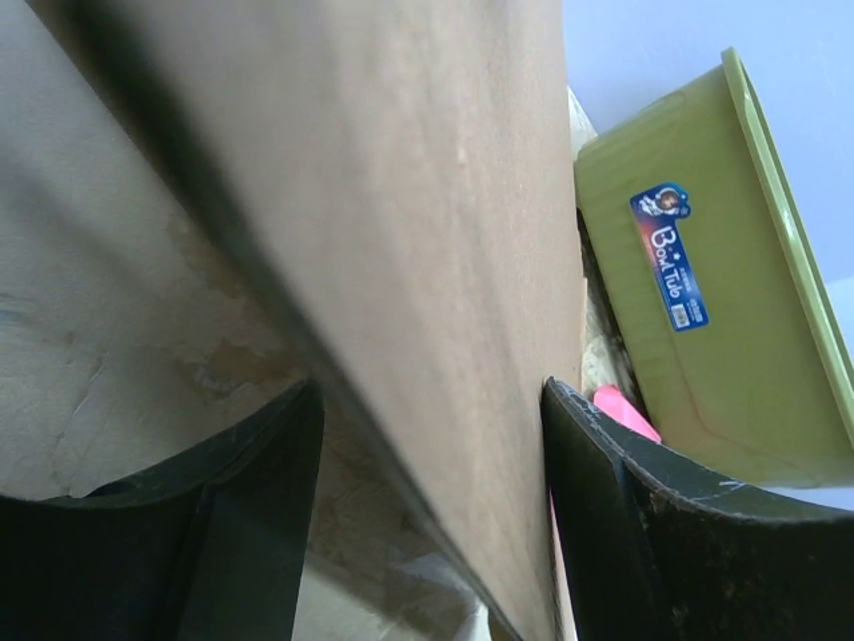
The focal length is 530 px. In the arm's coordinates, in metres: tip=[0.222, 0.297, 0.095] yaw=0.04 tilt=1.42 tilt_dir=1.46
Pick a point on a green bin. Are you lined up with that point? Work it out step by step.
Green bin: pixel (718, 297)
Going straight down, the gripper lands at: (269, 445)
Gap right in the image ≈ 0.307 m
Gap up in the image ≈ 0.160 m
Image right, in the arm's axes = (cos(yaw), sin(yaw)) = (cos(0.04), sin(0.04)) = (0.999, 0.040)
Image up, in the arm's axes = (-sin(yaw), cos(yaw)) = (-0.040, 0.999)
Move = gap right × image right + gap up × image up = 0.307 × (0.999, 0.040) + 0.160 × (-0.040, 0.999) = (0.300, 0.172) m
Goal = tip + move = (0.222, 0.297) + (0.300, 0.172) = (0.522, 0.469) m
Length of the move = √(0.300² + 0.172²) = 0.346 m
Lined up (within 0.02 m)? 0.346 ≥ 0.02, so no
